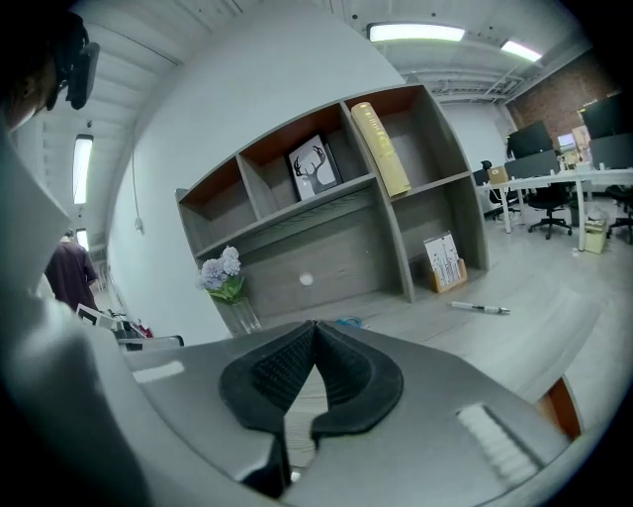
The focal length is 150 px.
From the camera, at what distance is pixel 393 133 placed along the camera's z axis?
1.246 feet

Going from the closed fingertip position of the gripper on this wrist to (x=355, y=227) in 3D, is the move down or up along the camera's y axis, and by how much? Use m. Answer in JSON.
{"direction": "up", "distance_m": 0.117}

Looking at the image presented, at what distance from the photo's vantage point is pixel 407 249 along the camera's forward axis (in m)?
0.446

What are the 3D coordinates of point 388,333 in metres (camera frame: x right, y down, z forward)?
(0.159, 0.191, 0.289)

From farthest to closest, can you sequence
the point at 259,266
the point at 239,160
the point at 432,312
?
the point at 259,266, the point at 239,160, the point at 432,312

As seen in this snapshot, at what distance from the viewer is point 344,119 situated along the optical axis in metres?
0.311

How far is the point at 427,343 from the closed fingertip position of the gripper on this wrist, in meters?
0.274

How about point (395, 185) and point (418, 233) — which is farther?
point (418, 233)

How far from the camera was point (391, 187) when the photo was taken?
0.955 ft

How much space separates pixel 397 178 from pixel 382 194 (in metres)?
0.049

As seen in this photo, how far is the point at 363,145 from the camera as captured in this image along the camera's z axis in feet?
0.975

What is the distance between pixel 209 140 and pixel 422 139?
0.856 m

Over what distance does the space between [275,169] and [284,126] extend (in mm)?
171

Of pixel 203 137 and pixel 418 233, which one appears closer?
pixel 418 233

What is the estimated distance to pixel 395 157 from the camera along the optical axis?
26.8 cm

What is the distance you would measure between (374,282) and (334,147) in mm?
460

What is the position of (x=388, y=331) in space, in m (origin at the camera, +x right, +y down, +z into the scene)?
(0.162, 0.189, 0.294)

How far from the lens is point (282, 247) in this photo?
0.523 m

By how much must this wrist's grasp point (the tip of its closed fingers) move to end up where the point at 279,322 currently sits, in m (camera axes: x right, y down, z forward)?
(-0.131, 0.223, 0.404)

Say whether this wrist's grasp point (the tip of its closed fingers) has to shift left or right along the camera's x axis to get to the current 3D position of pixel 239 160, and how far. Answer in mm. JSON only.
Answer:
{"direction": "left", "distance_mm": 204}

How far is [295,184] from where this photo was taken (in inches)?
17.54

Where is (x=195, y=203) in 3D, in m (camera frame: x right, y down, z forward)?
(-0.478, -0.173, 0.482)

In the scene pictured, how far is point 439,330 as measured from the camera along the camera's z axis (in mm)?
227

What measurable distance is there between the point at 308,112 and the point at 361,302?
0.561m

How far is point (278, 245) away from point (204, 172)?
491 millimetres

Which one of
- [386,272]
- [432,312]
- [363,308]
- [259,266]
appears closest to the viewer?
[432,312]
